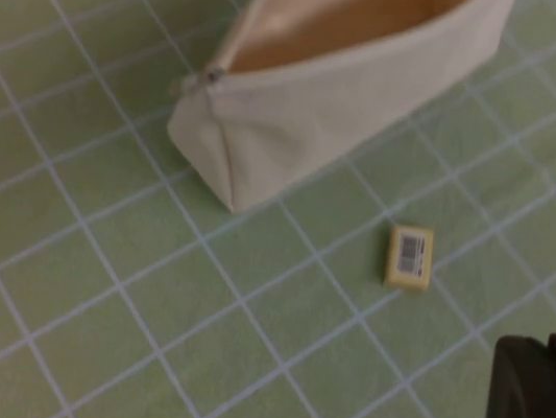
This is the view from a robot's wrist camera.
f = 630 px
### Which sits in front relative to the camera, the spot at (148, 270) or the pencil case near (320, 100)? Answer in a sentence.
Between the spot at (148, 270) and the pencil case near (320, 100), the one that comes first in depth is the pencil case near (320, 100).

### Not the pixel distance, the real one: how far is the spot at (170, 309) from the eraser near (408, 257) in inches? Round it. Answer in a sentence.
From the spot at (170, 309) to the eraser near (408, 257) it is 5 inches.

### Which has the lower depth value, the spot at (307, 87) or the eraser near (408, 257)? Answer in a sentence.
Between the eraser near (408, 257) and the spot at (307, 87), the nearer to the camera turns out to be the spot at (307, 87).

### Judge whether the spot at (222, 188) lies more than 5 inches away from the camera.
yes

